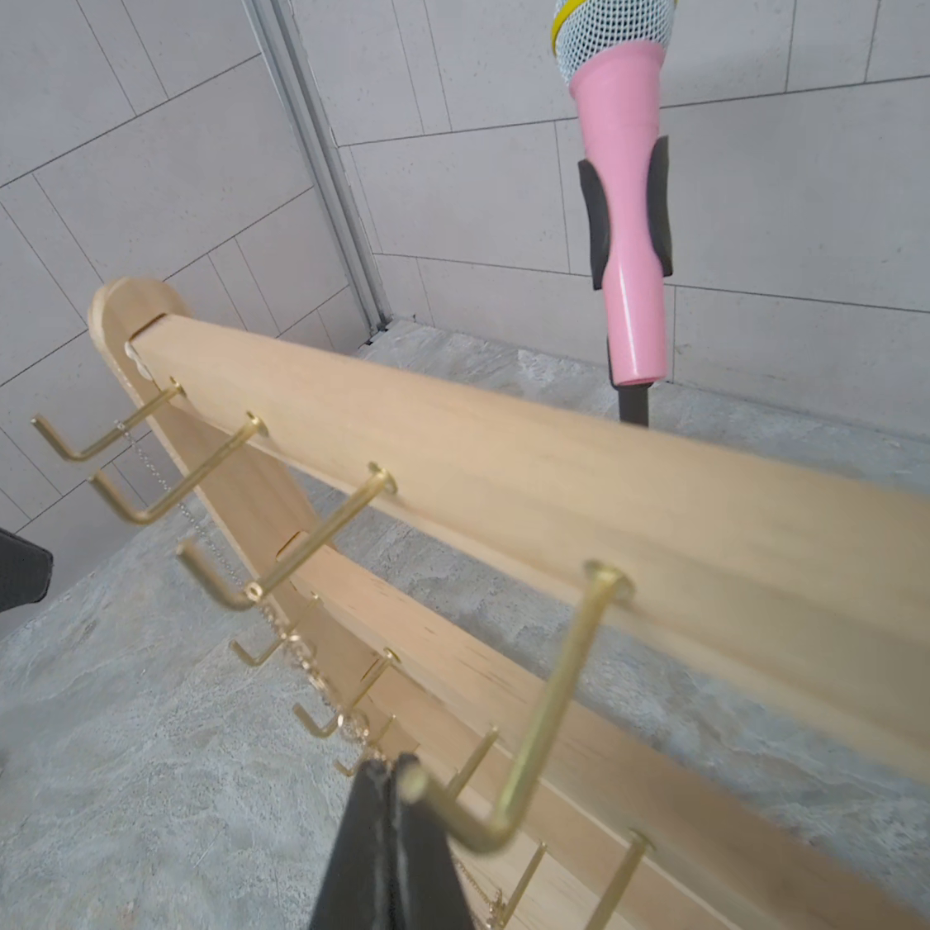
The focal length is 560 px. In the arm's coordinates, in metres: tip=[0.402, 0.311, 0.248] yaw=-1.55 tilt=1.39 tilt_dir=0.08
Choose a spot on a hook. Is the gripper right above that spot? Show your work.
Hook: pixel (148, 408)
Spot straight below the gripper: below the picture
Offset right in the picture ≈ -0.054 m
Offset up in the picture ≈ 0.079 m
Picture right, in the arm's axes = (cos(yaw), sin(yaw)) = (cos(-1.55), sin(-1.55)) = (0.021, -1.000)
Picture up, in the arm's axes = (-sin(yaw), cos(yaw)) = (1.000, 0.021)
Move = offset right × picture right + offset up × picture up = -0.054 × (0.021, -1.000) + 0.079 × (1.000, 0.021) = (0.078, 0.056) m
Target = tip + move = (0.402, 0.311) + (0.078, 0.056) = (0.480, 0.367) m
Length of the move = √(0.078² + 0.056²) = 0.096 m
Lined up (within 0.02 m)? 0.096 ≥ 0.02, so no
